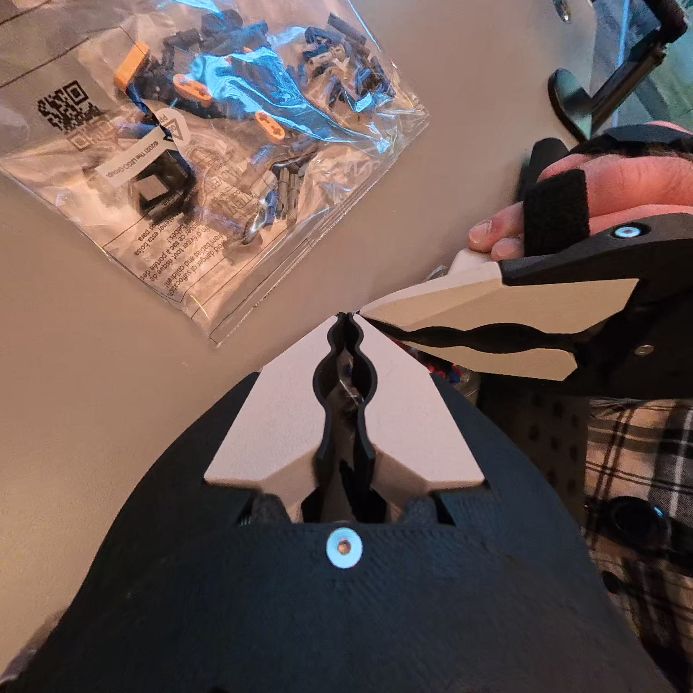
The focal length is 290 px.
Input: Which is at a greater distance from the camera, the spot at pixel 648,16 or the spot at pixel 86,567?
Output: The spot at pixel 648,16.
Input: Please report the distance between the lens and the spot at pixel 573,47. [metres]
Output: Approximately 0.318 meters.
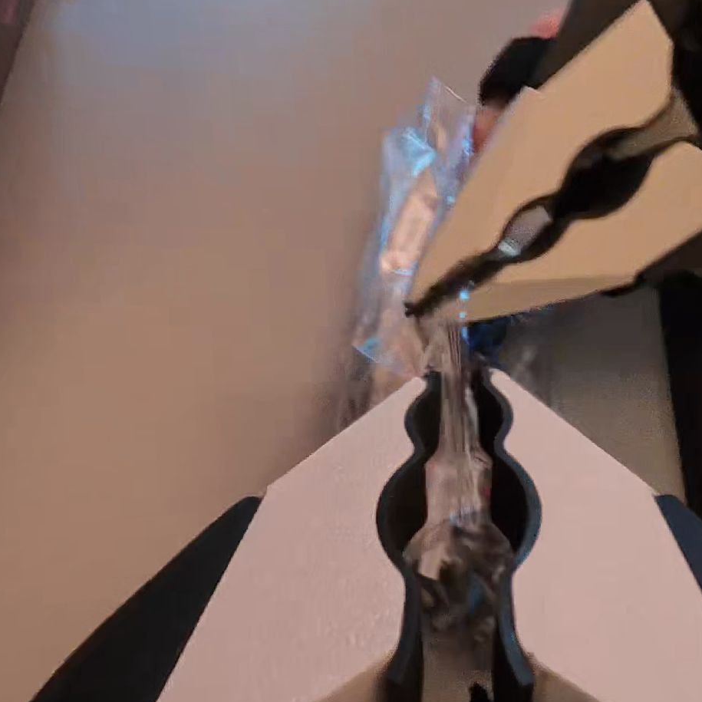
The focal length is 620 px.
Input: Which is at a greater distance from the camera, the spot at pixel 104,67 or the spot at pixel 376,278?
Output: The spot at pixel 104,67.
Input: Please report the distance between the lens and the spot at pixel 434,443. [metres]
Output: Approximately 0.122 meters.
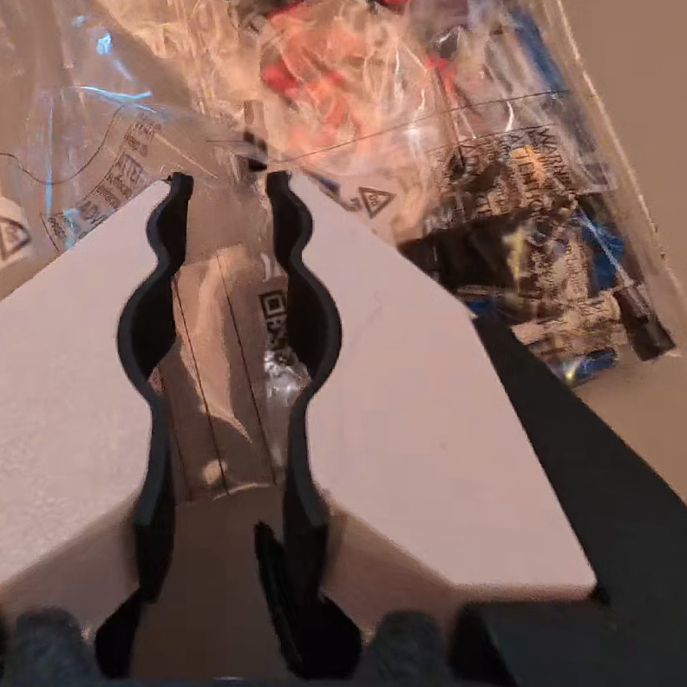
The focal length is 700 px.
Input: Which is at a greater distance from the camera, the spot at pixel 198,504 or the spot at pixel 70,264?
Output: The spot at pixel 198,504.
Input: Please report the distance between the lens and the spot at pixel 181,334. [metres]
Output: Approximately 0.156 meters.
